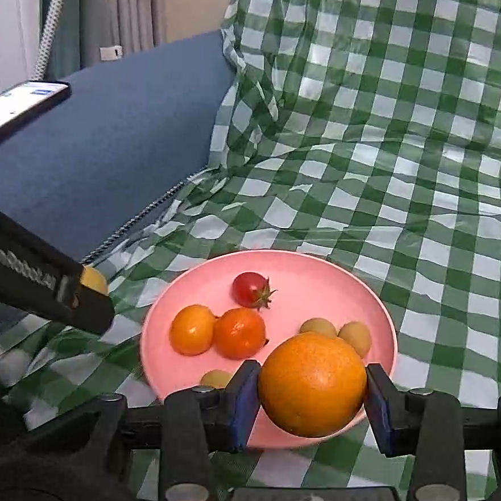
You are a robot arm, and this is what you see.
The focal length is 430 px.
- Looking at this image, is the orange fruit seen at column 313, row 377 too wide for a gripper whose fingers open to 0.05m?
A) No
B) Yes
- A)
- What is the depth of the pink plate seen at column 313, row 288 relative to the orange fruit seen at column 313, row 377, as seen from the camera: farther or closer?
A) closer
B) farther
- B)
- If the pink plate seen at column 313, row 288 were slid to the orange fruit seen at column 313, row 377, which way would it move in the image, down or up?
A) up
B) down
- B)
